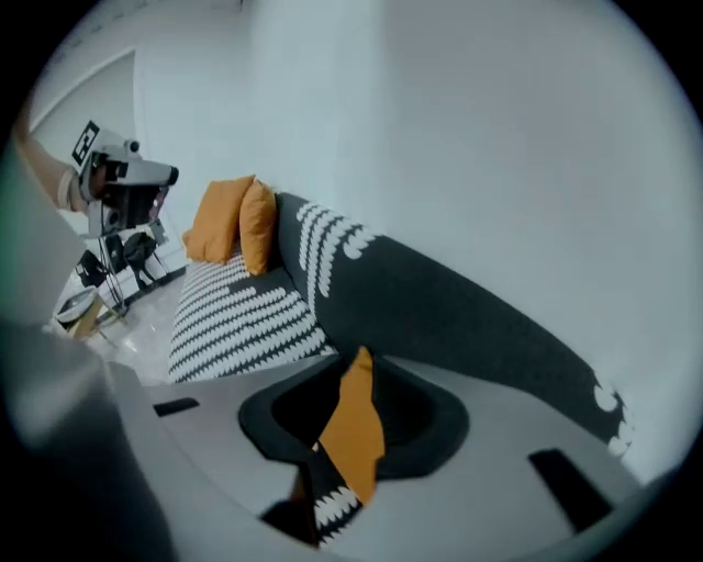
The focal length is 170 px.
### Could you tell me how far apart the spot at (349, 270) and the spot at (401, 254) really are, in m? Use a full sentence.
The real-world distance between the spot at (349, 270) and the spot at (401, 254) is approximately 0.099 metres.

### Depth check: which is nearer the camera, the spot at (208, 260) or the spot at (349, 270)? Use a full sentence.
From the camera's viewpoint, the closer of the spot at (208, 260) and the spot at (349, 270) is the spot at (349, 270).

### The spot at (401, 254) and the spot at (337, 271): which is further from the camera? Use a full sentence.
Comparing the spot at (337, 271) and the spot at (401, 254), the more distant object is the spot at (337, 271).

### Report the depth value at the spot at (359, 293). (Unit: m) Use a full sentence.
In camera coordinates, the spot at (359, 293) has a depth of 0.279 metres.

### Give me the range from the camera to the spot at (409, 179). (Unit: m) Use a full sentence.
The spot at (409, 179) appears at a camera distance of 0.192 metres.

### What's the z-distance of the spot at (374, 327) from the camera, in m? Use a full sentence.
The z-distance from the camera to the spot at (374, 327) is 0.269 metres.

